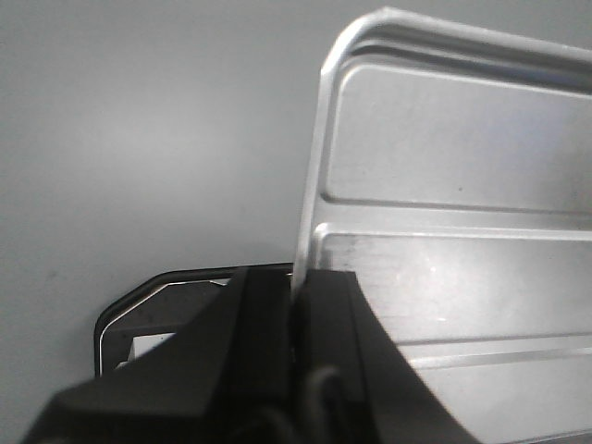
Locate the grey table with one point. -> (138, 139)
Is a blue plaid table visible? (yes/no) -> no
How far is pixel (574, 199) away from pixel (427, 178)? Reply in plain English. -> That's roughly 7.5 cm.
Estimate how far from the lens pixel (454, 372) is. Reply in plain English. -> 17.7 cm from the camera.
